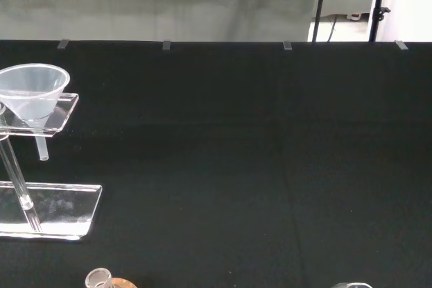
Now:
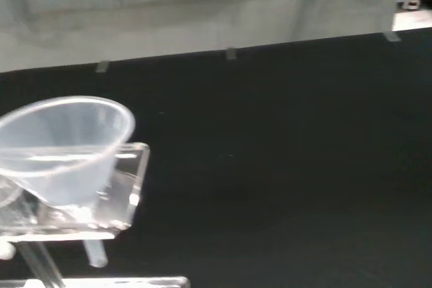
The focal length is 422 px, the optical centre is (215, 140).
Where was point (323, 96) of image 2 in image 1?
[222, 86]
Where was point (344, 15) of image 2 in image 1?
[270, 25]
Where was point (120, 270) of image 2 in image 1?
[59, 181]
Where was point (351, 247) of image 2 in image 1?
[208, 178]
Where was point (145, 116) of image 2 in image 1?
[92, 85]
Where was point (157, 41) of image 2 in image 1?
[115, 27]
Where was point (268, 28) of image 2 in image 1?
[208, 28]
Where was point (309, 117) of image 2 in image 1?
[208, 99]
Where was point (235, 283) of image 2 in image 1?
[132, 192]
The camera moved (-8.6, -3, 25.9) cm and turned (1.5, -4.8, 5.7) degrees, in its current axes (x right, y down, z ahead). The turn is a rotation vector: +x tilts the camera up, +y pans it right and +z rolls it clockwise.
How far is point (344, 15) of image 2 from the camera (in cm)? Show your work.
In image 1: (270, 25)
Lens distortion: small
Corrected for the turn = (270, 25) rotated by (-1.5, 4.8, -5.7) degrees = (295, 29)
Parallax in x = 295 - 344 = -49 px
Pixels from centre = 295 - 215 = 80 px
Depth = (focal length * move right - pixels from centre * move ahead) / parallax = (422 * (-8.6) - 80 * 25.9) / (-49) = (-3629.2 - 2072) / (-49) = -5701.2 / (-49) = 116.4 cm
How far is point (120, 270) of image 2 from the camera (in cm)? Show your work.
In image 1: (59, 181)
Lens distortion: small
Corrected for the turn = (59, 181) rotated by (-1.5, 4.8, -5.7) degrees = (103, 204)
Parallax in y = 204 - 270 = -66 px
Pixels from centre = 204 - 140 = 64 px
Depth = (focal length * move down - pixels from centre * move ahead) / parallax = (422 * (-3) - 64 * 25.9) / (-66) = (-1266 - 1657.6) / (-66) = -2923.6 / (-66) = 44.3 cm
